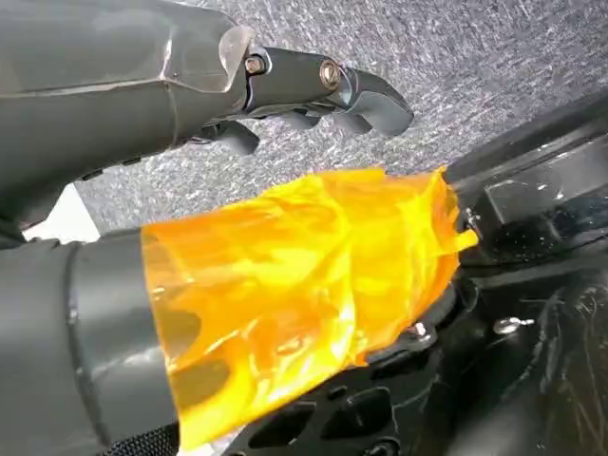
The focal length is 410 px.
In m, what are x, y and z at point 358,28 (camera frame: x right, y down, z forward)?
(0.094, -0.345, 0.703)

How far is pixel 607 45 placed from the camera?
546 millimetres

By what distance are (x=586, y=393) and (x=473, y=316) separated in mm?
34

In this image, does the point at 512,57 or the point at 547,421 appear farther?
the point at 512,57

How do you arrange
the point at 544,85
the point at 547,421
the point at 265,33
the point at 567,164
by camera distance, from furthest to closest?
the point at 265,33, the point at 544,85, the point at 567,164, the point at 547,421

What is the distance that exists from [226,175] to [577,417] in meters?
0.886

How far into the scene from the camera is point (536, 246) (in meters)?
0.156

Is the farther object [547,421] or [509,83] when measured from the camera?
[509,83]

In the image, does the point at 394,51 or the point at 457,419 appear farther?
the point at 394,51

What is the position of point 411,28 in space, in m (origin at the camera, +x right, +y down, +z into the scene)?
(0.176, -0.326, 0.663)

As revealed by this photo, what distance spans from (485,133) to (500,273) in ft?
1.838

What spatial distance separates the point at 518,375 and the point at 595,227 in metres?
0.075

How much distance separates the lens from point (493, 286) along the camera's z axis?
0.514 feet

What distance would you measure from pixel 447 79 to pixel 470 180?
56.5 centimetres

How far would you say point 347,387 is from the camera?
11.6 cm

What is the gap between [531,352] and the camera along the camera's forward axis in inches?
4.35

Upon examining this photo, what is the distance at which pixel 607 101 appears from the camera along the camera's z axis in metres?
0.152

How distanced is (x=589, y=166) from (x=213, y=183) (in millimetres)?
884

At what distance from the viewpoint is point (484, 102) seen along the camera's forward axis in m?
0.640

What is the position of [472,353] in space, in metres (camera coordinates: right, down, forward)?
(0.050, 0.038, 0.120)

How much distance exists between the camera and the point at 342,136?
77.4 cm

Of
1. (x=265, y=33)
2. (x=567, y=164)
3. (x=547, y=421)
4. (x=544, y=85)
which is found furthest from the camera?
(x=265, y=33)

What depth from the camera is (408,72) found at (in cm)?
68.4
